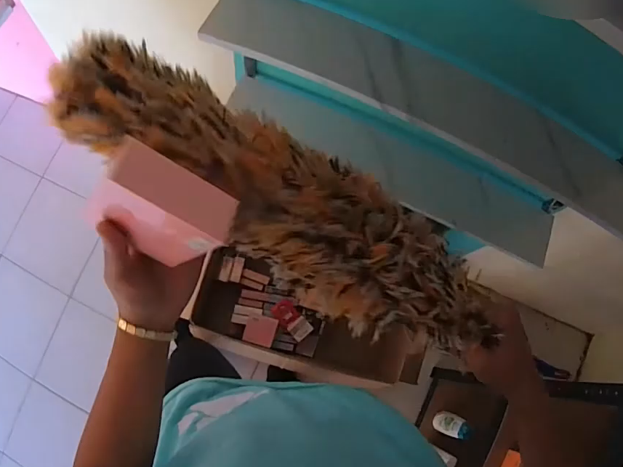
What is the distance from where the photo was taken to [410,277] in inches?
13.74

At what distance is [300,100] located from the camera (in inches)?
28.32

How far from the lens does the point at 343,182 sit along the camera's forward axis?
322 millimetres

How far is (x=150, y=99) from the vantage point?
0.966 ft

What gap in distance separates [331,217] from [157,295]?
0.454ft

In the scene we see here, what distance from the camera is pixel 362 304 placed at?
1.089 ft

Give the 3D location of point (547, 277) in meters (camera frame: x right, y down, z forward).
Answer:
(0.627, 0.122, 1.057)

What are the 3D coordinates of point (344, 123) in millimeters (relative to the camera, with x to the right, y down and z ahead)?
(57, -179, 721)

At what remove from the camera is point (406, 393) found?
111.4 centimetres

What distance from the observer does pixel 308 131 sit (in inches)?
28.41

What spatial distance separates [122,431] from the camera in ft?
1.082

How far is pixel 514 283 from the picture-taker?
1.148 metres

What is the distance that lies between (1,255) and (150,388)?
122.0 cm

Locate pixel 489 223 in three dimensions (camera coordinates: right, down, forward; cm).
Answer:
(31.2, -1.4, 73.6)
